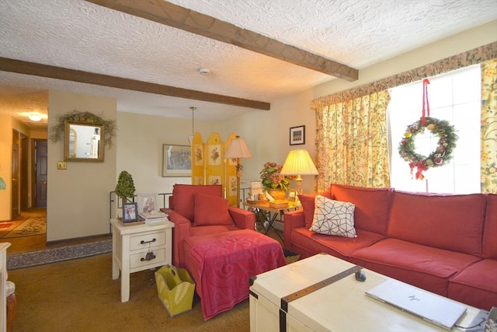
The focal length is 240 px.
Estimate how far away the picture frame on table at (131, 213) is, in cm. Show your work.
Opposite edges: (130, 202), (130, 222)
True size ≈ 19.0 cm
Size in pixels = 222 − 202 = 20 px
Depth = focal length × true size ÷ size in pixels = 240 × 19.0 ÷ 20 = 228.0 cm
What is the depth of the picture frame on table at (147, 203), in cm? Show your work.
Opposite edges: (137, 203), (157, 203)
True size ≈ 21.6 cm
Size in pixels = 157 − 137 = 20 px
Depth = focal length × true size ÷ size in pixels = 240 × 21.6 ÷ 20 = 259.2 cm
